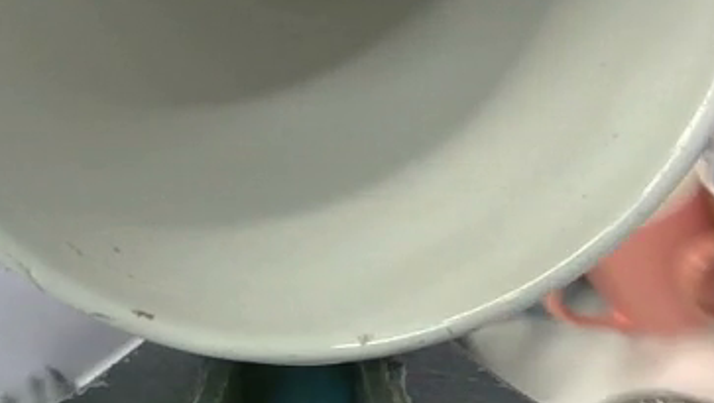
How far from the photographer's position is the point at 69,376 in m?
0.80

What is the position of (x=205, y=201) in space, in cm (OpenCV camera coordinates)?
(-1.8, 0.0, 9.9)

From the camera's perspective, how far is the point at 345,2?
5.30 inches

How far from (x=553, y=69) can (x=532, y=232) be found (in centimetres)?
2.1

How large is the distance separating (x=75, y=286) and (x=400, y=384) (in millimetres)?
34

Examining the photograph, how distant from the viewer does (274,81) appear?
11.8cm

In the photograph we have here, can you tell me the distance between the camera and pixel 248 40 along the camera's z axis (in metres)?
0.12

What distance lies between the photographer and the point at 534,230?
8.5 centimetres

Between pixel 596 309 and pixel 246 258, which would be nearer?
pixel 246 258

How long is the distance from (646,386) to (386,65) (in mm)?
411

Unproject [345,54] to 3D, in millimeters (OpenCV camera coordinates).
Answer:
(-2, -21, 123)

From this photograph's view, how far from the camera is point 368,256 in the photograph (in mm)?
92

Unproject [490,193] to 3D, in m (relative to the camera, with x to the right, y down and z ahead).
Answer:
(0.014, -0.001, 0.092)

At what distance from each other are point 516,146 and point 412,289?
0.067 ft

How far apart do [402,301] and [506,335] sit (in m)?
0.48

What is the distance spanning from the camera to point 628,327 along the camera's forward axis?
0.51 meters

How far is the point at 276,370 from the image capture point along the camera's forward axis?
0.11 m

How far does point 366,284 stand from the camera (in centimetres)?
8.9

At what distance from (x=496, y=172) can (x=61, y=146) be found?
0.156 ft

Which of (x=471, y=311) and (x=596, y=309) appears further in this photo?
(x=596, y=309)
